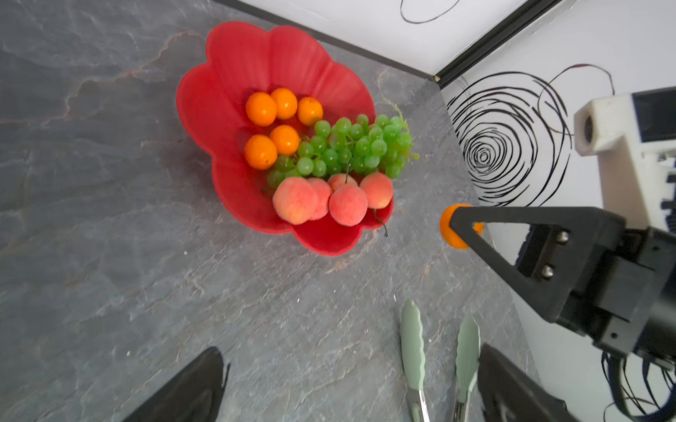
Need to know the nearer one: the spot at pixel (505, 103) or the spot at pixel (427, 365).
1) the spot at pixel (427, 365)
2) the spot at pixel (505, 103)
1
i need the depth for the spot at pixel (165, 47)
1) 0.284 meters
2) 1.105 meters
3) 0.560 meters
1
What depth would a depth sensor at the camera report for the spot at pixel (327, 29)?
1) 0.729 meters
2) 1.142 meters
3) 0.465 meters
3
